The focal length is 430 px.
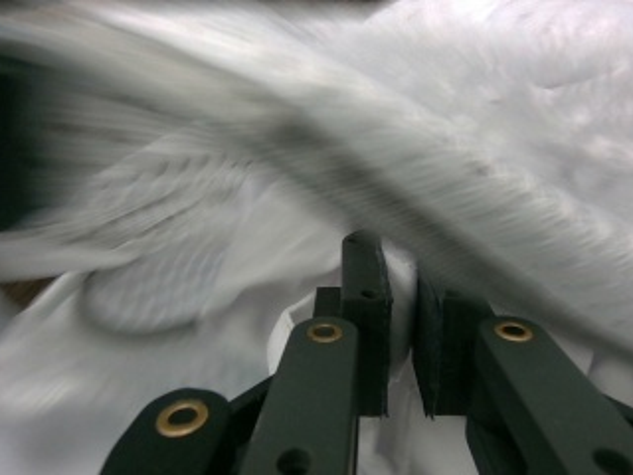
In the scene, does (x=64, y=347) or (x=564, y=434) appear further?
(x=64, y=347)

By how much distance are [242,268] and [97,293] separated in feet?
0.20

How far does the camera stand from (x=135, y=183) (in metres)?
0.20

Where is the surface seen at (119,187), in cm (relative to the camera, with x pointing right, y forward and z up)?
(-8.5, 19.5, 2.2)

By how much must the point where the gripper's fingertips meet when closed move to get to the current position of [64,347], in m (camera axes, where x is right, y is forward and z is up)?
(-0.121, 0.072, -0.038)

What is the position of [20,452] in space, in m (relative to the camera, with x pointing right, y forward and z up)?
(-0.099, 0.154, -0.073)

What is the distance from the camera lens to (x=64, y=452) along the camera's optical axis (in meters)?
0.15

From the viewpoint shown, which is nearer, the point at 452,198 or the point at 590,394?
the point at 590,394

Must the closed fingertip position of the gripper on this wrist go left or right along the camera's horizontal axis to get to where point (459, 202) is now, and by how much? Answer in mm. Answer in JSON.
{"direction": "right", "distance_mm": 34}

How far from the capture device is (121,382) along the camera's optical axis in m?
0.17

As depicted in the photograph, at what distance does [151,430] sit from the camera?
6.1 cm

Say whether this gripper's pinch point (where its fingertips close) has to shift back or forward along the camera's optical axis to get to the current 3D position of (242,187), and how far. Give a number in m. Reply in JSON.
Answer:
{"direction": "forward", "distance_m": 0.082}

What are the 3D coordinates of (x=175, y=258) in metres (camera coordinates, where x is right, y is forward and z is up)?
(-0.060, 0.192, -0.009)

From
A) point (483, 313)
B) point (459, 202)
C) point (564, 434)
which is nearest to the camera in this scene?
point (564, 434)

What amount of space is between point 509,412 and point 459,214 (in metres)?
0.10

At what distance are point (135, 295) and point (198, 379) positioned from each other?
1.82 inches

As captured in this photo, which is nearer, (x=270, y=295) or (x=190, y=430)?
(x=190, y=430)

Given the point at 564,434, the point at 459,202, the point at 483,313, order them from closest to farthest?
the point at 564,434 < the point at 483,313 < the point at 459,202

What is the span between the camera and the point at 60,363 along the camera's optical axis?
17.9 centimetres

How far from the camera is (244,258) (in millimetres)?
186

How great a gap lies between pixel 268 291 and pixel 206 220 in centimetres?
4.3

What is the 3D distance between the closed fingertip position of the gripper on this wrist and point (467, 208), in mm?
58

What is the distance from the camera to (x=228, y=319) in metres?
0.18

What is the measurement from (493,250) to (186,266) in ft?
0.41

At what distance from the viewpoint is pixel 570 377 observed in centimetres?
6.2

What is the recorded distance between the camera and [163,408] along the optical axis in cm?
6.5

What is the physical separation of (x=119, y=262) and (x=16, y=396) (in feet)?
0.20
